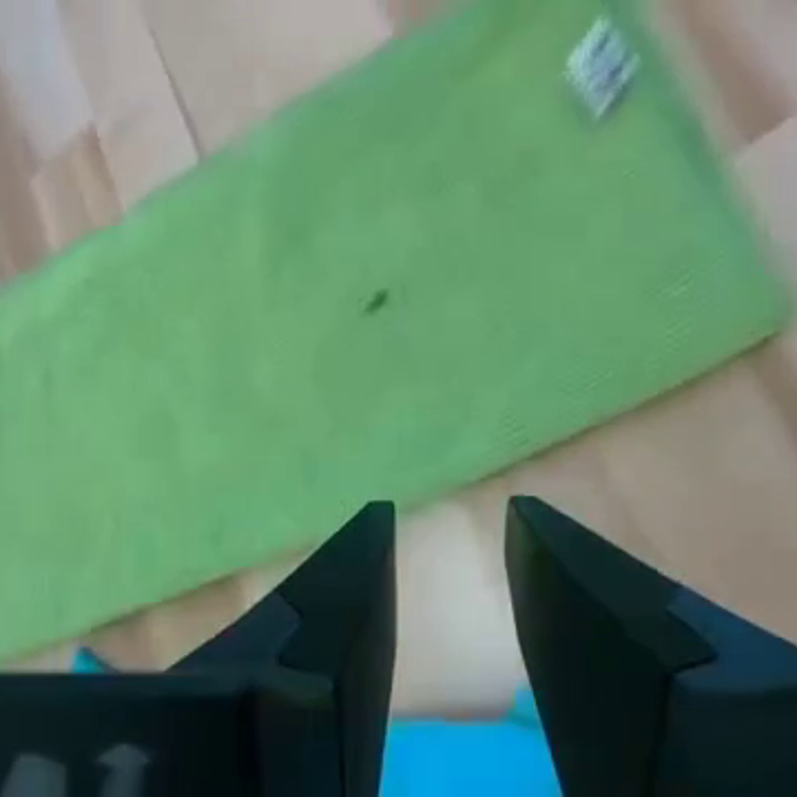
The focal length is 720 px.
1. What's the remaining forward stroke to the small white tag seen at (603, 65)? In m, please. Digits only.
0.149
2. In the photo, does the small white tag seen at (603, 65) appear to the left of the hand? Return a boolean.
False
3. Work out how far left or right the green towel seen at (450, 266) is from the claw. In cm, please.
right by 1.2
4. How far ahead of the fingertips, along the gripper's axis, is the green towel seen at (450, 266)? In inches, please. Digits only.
5.5
